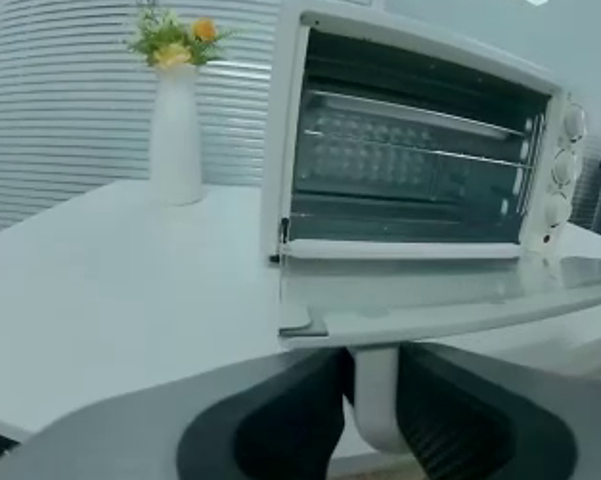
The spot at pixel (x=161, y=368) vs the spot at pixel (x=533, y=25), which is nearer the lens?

Comparing the spot at pixel (x=161, y=368) and the spot at pixel (x=533, y=25), the smaller distance from the camera belongs to the spot at pixel (x=161, y=368).

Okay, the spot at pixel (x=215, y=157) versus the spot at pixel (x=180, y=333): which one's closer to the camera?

Measured from the camera, the closer of the spot at pixel (x=215, y=157) and the spot at pixel (x=180, y=333) is the spot at pixel (x=180, y=333).

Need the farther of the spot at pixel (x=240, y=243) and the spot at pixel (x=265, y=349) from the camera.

Depth comparison of the spot at pixel (x=240, y=243) and the spot at pixel (x=265, y=349): the farther is the spot at pixel (x=240, y=243).

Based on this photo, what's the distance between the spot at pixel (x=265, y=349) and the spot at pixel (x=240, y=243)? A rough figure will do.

Taking depth into account, the spot at pixel (x=265, y=349) and the spot at pixel (x=240, y=243) are 19 centimetres apart.

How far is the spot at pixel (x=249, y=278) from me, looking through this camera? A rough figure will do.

Looking through the camera, the spot at pixel (x=249, y=278) is about 29 centimetres away.

